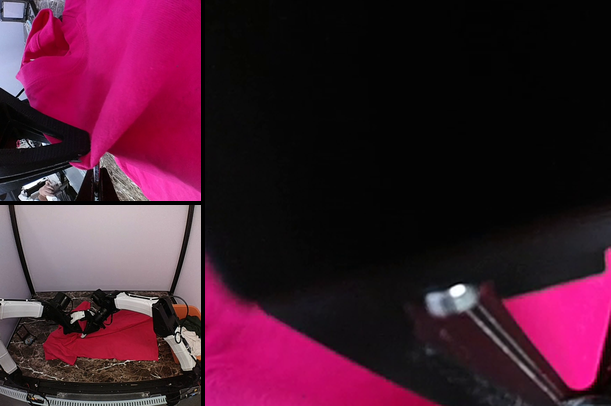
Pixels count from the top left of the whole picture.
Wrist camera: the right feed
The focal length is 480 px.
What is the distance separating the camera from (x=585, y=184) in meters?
0.04

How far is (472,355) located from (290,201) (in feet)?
0.11

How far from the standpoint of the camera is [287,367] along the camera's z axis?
15.6 cm

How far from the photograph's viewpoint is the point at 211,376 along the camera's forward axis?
0.15 metres

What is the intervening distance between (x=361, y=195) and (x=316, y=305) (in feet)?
0.06

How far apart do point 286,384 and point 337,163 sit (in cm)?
13.9

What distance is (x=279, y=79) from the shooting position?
0.104 ft

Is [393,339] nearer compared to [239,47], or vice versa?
[239,47]

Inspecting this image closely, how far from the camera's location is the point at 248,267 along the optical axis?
0.129 ft

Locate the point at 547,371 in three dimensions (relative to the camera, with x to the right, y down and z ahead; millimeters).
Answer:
(25, 30, 79)

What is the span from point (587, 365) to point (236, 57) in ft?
0.50

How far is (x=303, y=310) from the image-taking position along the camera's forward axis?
1.88 inches

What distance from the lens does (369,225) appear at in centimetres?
3.6

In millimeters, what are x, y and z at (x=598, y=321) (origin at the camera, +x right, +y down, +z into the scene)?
(66, 41, 153)

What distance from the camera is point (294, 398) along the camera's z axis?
0.486 feet

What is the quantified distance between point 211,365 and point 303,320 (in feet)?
0.44

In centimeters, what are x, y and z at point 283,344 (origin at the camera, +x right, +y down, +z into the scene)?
(-4.5, 4.9, 16.2)

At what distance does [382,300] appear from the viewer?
0.05 metres
